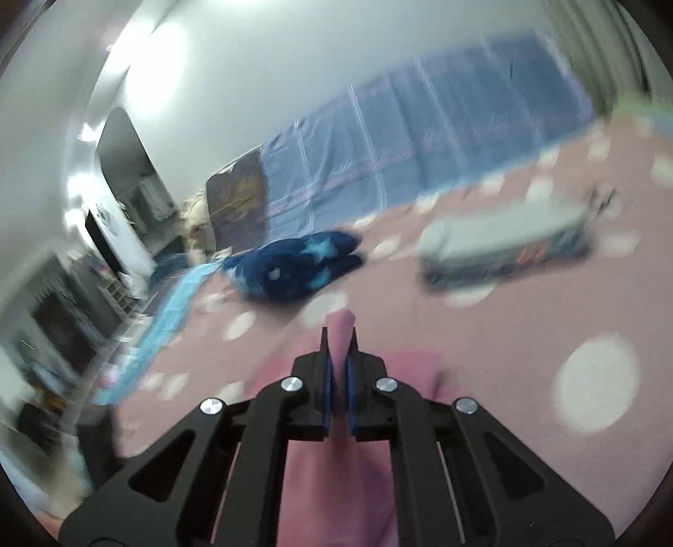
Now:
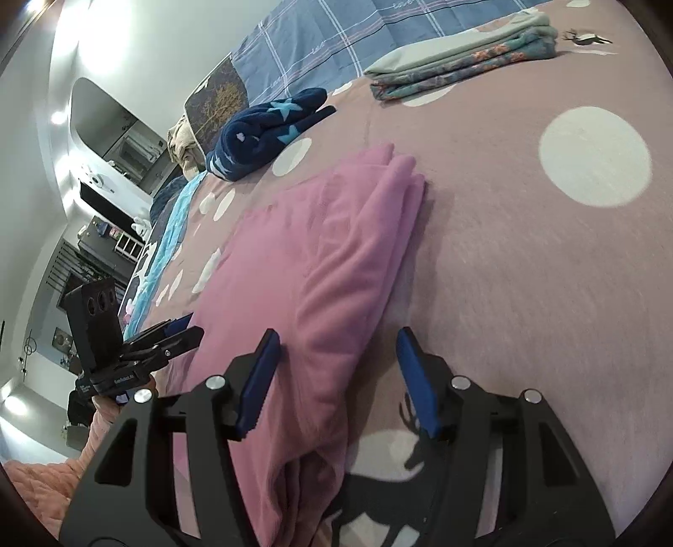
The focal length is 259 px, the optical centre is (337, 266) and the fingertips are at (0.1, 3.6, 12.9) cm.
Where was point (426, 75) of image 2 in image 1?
[471, 272]
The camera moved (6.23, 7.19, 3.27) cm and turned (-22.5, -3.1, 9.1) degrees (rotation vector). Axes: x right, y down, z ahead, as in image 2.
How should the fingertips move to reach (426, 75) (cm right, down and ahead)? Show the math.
Match in image 1: (471, 272)
Lens distortion: too large to triangulate
Estimated depth: about 19.0 cm
Right of the camera: about 8.6 cm
Down from the camera: about -18.5 cm
From the fingertips = (right, down, depth) - fingertips = (8.6, -18.5, 19.0) - (0.1, 3.6, 12.9) = (8.5, -22.1, 6.1) cm
Would closing now pinch that exact spot? no
